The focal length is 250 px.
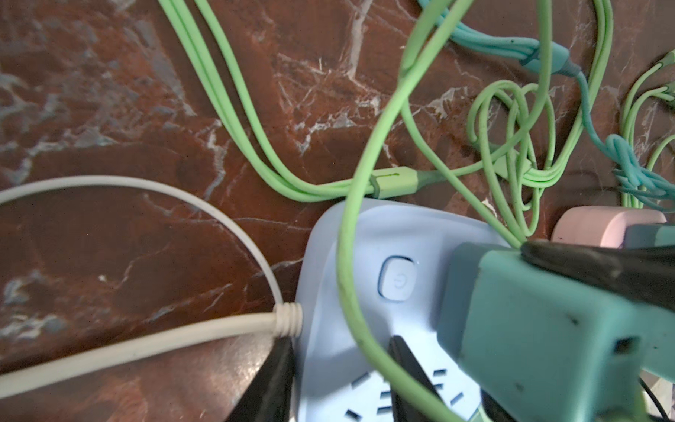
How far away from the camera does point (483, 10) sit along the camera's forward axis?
5.33 inches

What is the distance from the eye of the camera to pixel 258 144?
0.10 metres

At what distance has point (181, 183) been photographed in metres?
0.09

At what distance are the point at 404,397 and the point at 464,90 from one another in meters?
0.14

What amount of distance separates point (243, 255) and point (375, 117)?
83mm

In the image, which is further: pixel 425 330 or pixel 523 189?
pixel 523 189

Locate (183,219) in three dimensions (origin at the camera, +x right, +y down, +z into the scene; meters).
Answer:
(-0.058, 0.003, 0.095)

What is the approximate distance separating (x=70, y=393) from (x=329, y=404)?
9.0 cm

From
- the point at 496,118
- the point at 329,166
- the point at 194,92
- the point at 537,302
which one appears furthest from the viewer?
the point at 496,118

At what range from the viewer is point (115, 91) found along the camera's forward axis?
0.08 metres

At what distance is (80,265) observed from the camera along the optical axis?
0.09 m

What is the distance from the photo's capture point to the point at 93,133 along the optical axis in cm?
8.3

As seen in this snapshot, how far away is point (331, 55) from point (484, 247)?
3.74 inches

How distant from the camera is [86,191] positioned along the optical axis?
0.08 m

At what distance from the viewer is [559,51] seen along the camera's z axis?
0.14 m

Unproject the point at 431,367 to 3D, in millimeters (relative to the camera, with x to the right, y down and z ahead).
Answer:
(39, 61, 105)

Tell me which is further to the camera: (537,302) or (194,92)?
(194,92)

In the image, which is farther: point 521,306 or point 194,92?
point 194,92

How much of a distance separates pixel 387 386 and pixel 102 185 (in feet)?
0.40

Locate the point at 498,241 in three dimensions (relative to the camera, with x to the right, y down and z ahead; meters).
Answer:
(0.072, 0.013, 0.111)

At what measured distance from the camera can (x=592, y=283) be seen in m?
0.06

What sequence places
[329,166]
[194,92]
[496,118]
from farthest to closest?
[496,118], [329,166], [194,92]
